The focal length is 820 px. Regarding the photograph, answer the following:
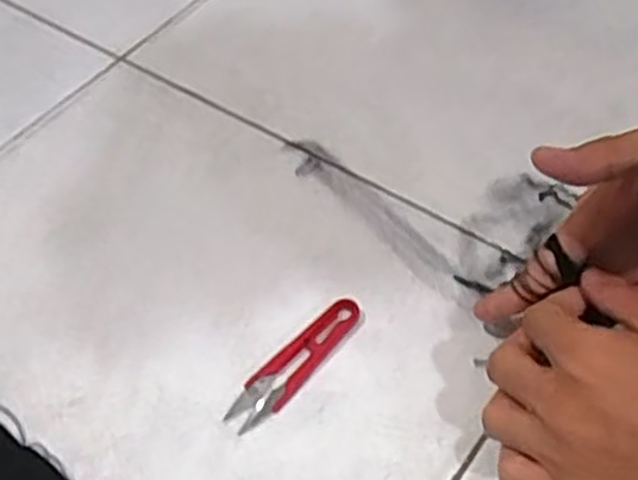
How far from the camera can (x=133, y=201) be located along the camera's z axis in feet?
1.81

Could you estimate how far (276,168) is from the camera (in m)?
0.57

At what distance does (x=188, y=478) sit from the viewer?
0.43m

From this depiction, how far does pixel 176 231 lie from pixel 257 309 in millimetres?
84

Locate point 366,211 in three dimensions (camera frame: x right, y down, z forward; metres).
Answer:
(0.031, -0.019, 0.544)

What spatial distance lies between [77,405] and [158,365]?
0.05 m

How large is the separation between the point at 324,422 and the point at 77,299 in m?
0.17

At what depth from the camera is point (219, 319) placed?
49.0 cm

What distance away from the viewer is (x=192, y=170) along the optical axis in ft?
1.86

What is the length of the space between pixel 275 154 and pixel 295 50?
0.410ft

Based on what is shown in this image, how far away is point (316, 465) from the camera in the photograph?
430mm

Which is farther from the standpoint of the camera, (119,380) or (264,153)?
(264,153)

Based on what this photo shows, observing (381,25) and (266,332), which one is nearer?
(266,332)

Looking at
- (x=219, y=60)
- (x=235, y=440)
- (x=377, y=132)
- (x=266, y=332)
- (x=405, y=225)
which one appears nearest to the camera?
(x=235, y=440)

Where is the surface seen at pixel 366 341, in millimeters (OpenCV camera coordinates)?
(28, 60, 484)

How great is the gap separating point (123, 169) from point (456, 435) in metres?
0.29

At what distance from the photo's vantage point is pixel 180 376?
46.7 centimetres

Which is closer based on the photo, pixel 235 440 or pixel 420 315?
pixel 235 440

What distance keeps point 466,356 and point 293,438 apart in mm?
112

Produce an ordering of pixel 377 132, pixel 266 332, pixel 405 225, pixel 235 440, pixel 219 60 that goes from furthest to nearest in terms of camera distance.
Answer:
pixel 219 60 > pixel 377 132 > pixel 405 225 > pixel 266 332 > pixel 235 440

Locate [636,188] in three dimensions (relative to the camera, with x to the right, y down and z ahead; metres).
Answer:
(0.145, -0.023, 0.372)

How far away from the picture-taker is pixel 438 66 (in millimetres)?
647

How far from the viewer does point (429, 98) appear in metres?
0.62
